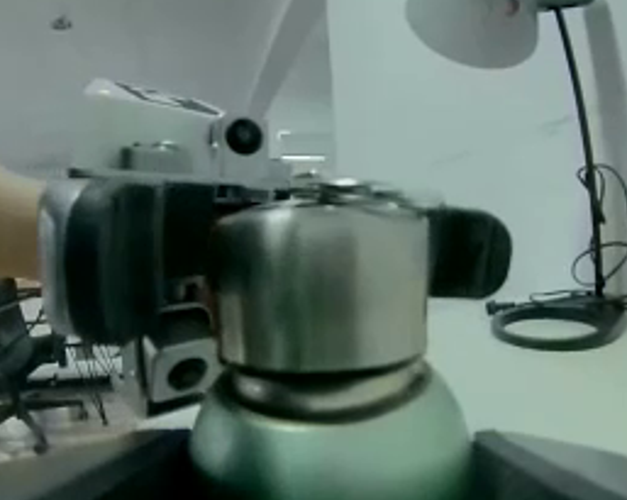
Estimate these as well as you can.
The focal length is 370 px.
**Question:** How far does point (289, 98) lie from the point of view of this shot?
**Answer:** 4.315 meters.

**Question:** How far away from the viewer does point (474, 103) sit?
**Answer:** 0.702 meters.

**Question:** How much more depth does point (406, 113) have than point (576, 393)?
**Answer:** 0.721 meters.

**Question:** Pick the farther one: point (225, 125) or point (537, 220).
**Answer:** Point (537, 220).

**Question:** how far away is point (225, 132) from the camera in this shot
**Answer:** 0.174 meters.

